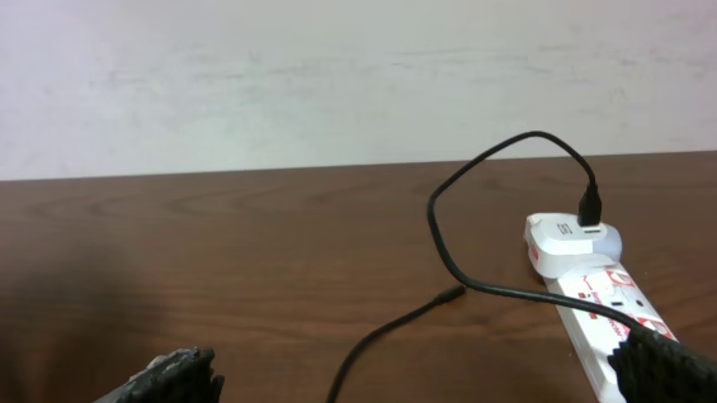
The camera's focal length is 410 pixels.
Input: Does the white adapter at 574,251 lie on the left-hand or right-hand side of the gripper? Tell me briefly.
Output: The white adapter at 574,251? right.
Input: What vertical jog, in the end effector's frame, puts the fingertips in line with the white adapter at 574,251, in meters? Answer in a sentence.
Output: Go 0.083m down.
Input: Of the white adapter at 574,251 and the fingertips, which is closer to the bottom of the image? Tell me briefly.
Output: The fingertips are closer to the bottom edge than the white adapter at 574,251.
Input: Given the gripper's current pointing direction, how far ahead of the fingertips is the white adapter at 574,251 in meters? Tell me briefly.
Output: Still 0.220m.
